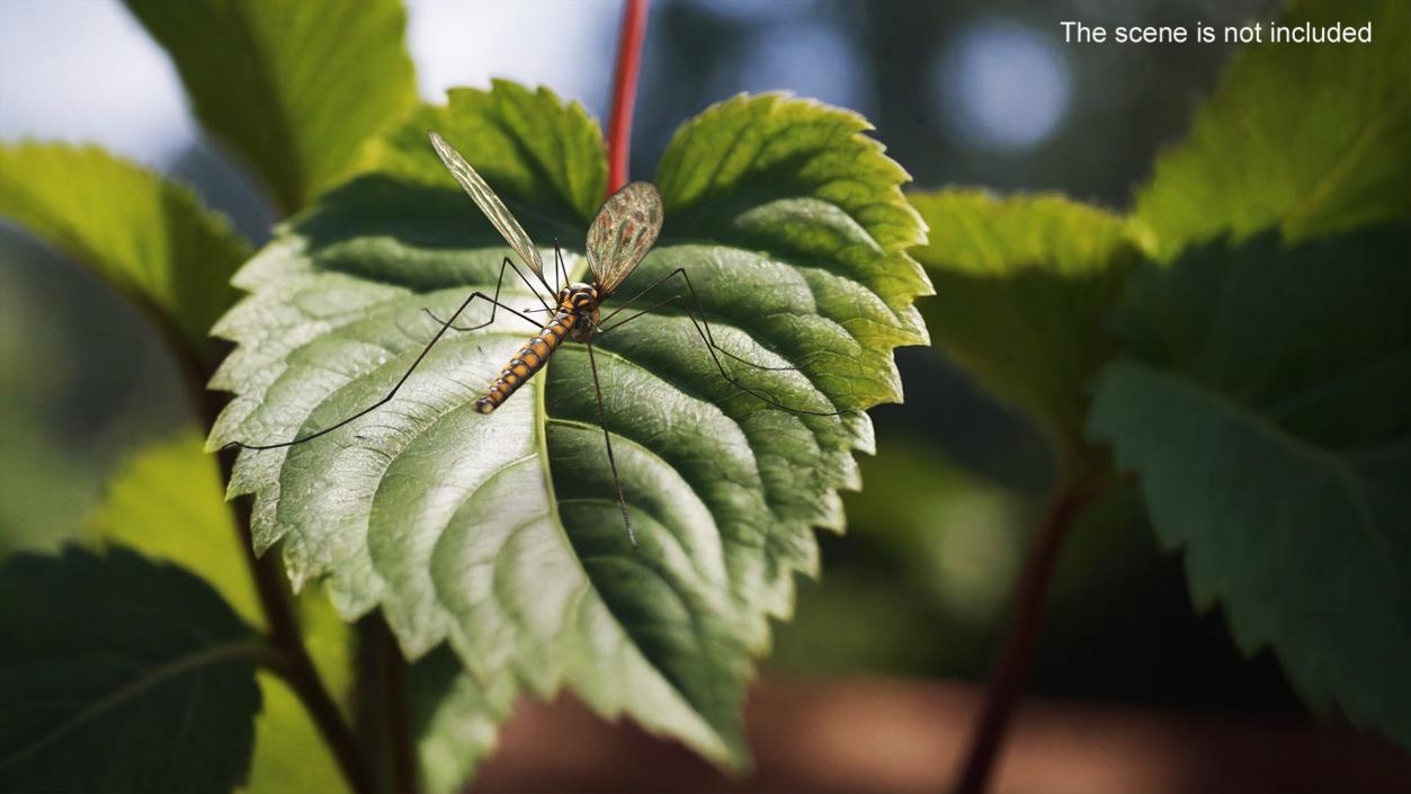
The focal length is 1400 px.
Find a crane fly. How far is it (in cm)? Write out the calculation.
Location: (569, 302)
Endpoints: (226, 446), (687, 277)
Size in pixels = √((687 − 226)² + (446 − 277)²) = 491 px
Physical size ≈ 5.0 cm
Depth = focal length × physical size ÷ size in pixels = 1400 × 5.0 ÷ 491 = 14.3 cm
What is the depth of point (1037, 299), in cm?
17.9
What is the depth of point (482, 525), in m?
0.121
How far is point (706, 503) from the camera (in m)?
0.123
